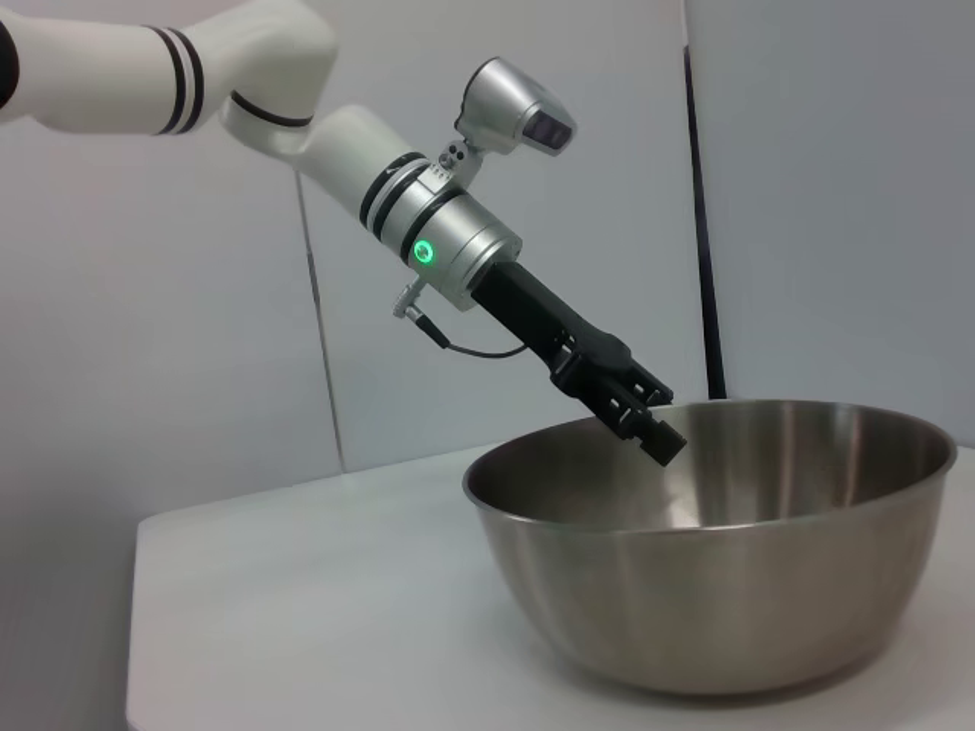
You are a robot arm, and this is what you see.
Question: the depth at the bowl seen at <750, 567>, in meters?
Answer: Its depth is about 0.371 meters.

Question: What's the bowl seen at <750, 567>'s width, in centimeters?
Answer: 19.7 centimeters or so.

